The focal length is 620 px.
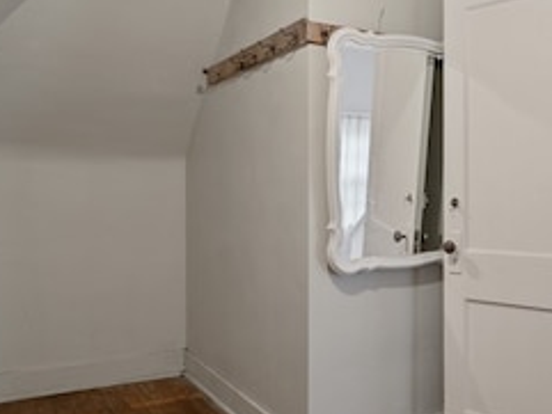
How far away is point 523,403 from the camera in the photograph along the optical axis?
7.70ft

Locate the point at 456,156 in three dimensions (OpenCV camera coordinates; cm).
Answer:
(77, -21, 254)

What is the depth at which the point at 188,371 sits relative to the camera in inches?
159

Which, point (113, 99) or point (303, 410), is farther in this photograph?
point (113, 99)

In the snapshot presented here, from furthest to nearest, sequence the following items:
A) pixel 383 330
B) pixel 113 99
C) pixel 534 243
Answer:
1. pixel 113 99
2. pixel 383 330
3. pixel 534 243

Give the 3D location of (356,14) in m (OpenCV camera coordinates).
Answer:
(0.36, -0.83, 2.64)

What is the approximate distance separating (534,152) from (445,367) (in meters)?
1.01

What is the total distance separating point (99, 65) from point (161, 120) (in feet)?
1.72

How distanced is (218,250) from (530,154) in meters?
1.88

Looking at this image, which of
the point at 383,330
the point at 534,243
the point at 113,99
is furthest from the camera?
the point at 113,99

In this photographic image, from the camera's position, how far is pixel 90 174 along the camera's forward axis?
13.0 ft

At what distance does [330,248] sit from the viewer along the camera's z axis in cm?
256

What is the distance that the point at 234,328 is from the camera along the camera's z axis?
3353 millimetres

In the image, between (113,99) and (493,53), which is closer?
(493,53)

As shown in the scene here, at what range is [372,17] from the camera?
8.79ft

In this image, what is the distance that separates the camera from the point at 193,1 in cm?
329

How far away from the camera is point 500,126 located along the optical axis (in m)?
2.38

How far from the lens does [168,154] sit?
13.5 feet

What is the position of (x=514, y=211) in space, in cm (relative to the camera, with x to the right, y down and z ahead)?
(94, 2, 234)

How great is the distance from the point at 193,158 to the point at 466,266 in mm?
2055

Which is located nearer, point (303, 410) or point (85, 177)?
point (303, 410)

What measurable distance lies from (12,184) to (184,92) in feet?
3.65

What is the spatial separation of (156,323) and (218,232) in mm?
907
